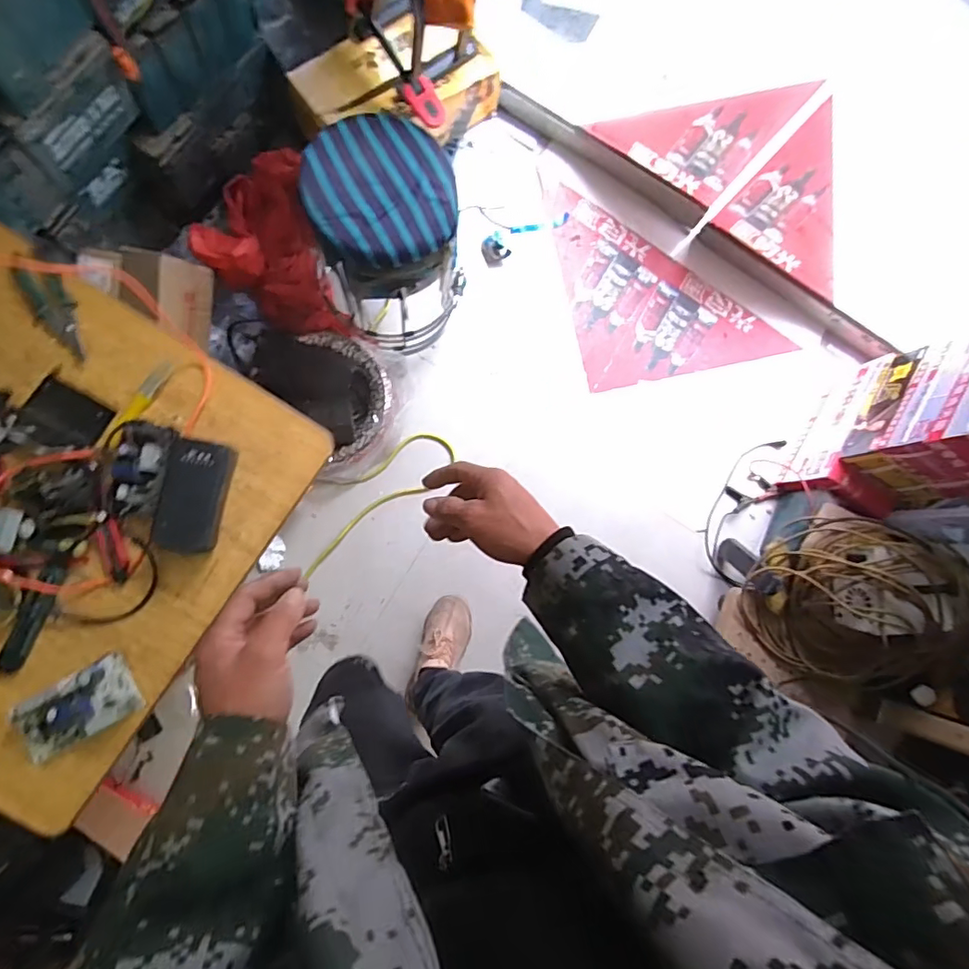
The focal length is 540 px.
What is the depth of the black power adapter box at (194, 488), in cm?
75.8
